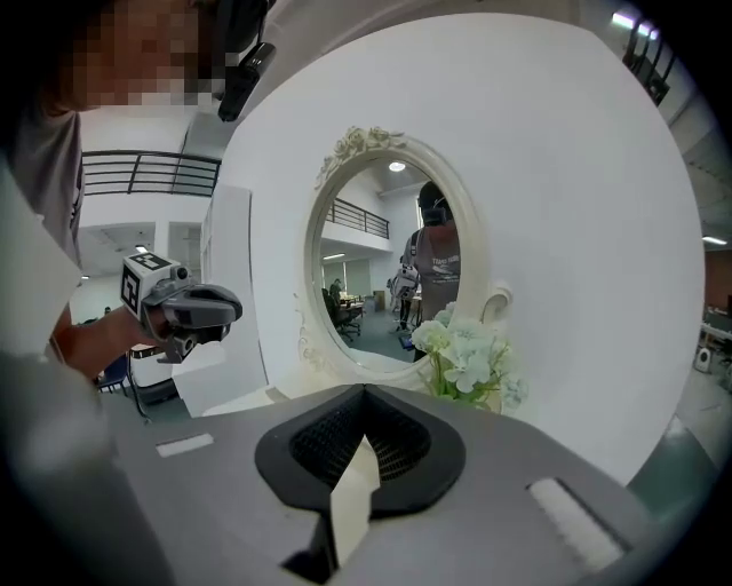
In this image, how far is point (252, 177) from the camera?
3.236 feet

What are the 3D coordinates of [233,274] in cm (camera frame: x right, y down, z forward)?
(-85.6, -14.5, 96.4)

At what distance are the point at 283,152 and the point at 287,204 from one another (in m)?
0.333

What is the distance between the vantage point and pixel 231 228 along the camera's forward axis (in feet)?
3.044

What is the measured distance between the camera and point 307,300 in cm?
56.6

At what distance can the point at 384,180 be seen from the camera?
1.247 feet

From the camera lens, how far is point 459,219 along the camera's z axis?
275 millimetres

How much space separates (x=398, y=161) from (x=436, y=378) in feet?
1.491

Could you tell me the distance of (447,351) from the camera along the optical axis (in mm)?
200

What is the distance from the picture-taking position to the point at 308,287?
564 millimetres

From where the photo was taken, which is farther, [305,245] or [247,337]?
[247,337]

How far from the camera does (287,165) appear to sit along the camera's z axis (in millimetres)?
636

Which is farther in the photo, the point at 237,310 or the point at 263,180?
the point at 263,180

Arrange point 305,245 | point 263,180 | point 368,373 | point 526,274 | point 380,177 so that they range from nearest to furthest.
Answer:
point 526,274 → point 380,177 → point 368,373 → point 305,245 → point 263,180

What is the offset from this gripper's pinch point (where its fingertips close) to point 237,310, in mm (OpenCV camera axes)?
(-158, -35, 87)

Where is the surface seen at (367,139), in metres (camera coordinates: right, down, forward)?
(0.006, -0.386, 0.338)

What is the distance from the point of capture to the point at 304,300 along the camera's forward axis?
1.890ft

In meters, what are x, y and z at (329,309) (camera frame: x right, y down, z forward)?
(-0.119, 0.044, 0.570)

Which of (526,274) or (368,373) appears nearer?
(526,274)

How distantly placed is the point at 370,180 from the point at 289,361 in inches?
32.46

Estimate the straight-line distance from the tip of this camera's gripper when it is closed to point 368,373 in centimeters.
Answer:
38.7

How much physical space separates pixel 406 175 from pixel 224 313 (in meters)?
0.429

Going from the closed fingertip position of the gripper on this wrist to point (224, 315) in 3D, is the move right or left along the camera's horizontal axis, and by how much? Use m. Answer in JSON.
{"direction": "left", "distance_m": 0.169}

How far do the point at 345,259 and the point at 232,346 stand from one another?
103.9cm

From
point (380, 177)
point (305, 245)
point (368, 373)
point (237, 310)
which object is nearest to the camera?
point (237, 310)

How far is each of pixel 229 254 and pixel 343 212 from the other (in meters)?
0.935

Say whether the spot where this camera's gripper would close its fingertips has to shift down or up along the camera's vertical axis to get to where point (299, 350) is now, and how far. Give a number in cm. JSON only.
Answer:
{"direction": "down", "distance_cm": 16.3}
